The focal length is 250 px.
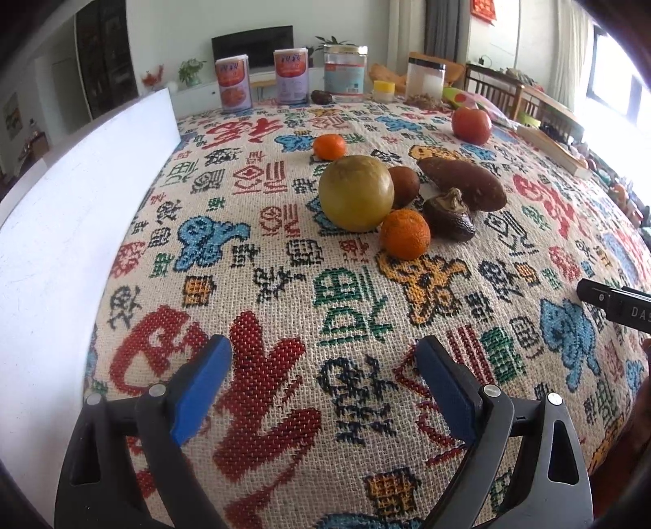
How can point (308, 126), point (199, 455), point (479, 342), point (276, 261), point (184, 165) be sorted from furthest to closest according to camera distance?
point (308, 126)
point (184, 165)
point (276, 261)
point (479, 342)
point (199, 455)

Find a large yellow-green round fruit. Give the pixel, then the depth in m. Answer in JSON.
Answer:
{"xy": [356, 193], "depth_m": 0.140}

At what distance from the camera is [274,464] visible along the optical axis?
81mm

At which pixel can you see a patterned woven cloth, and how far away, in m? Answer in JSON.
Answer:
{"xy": [285, 285], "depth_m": 0.141}

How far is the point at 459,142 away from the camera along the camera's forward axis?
302 millimetres

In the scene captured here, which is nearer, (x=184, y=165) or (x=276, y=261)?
(x=276, y=261)

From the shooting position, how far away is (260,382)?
0.346 feet

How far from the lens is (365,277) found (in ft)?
0.473

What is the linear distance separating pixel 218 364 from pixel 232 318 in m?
0.035

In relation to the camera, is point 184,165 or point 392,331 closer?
point 392,331

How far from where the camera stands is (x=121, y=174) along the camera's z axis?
0.164 m

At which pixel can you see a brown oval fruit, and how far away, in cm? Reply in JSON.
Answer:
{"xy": [464, 184], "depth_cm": 17.1}

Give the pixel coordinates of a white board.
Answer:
(61, 204)

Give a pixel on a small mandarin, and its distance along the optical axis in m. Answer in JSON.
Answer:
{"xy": [406, 235], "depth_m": 0.139}

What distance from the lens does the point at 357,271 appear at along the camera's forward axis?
147 mm

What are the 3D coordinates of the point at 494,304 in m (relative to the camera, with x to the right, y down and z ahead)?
(0.106, 0.021, 0.128)

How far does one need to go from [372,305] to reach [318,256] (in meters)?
0.046

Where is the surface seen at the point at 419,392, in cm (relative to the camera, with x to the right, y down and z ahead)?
(4.5, 5.7, 10.0)

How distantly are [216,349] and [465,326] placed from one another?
127mm

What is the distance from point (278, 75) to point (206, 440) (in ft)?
1.720

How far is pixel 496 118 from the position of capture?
0.419m

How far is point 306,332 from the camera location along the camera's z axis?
122mm

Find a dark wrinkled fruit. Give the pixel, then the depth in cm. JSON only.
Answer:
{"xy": [450, 215], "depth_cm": 14.7}
